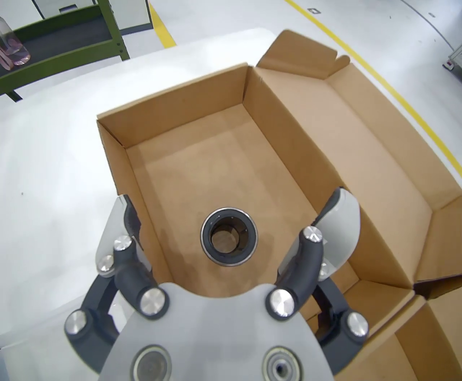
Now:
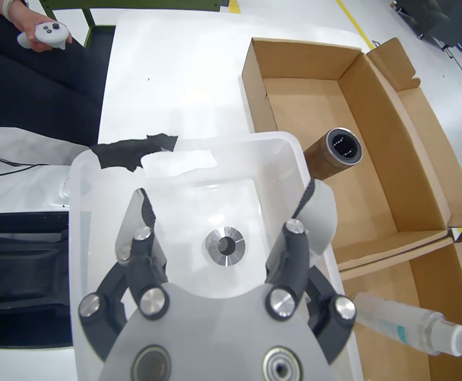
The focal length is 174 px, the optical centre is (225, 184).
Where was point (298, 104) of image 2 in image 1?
[197, 156]
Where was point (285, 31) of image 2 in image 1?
[170, 63]
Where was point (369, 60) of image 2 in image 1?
[263, 70]
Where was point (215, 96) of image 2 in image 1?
[95, 186]
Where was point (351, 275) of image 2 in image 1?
out of view
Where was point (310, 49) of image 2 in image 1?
[178, 93]
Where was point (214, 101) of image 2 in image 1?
[94, 193]
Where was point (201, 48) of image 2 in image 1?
[74, 128]
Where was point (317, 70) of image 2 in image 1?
[208, 105]
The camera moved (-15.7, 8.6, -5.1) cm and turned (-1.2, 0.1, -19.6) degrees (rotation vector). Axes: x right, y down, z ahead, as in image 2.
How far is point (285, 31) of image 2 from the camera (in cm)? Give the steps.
Match in image 1: (170, 63)
Lens distortion: too large to triangulate
Depth by eye ~ 36.7 cm
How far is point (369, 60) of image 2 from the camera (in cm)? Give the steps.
Match in image 1: (263, 70)
Lens distortion: too large to triangulate
Depth by eye ~ 27.9 cm
